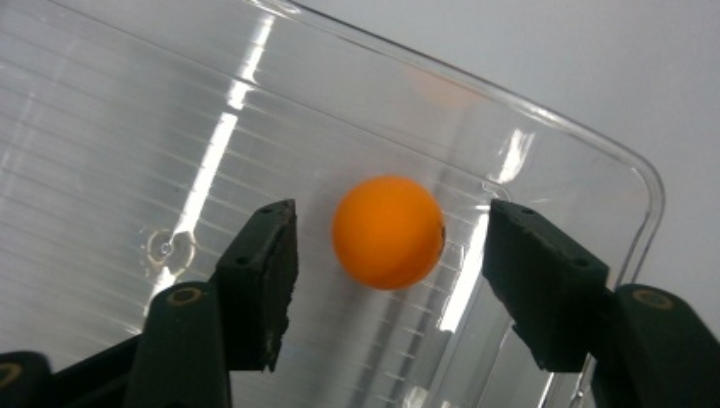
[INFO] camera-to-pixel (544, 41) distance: 16 centimeters.
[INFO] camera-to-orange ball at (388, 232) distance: 12 centimeters.
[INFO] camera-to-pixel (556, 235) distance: 8 centimeters.
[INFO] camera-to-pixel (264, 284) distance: 7 centimeters.
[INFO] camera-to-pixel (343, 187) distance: 16 centimeters.
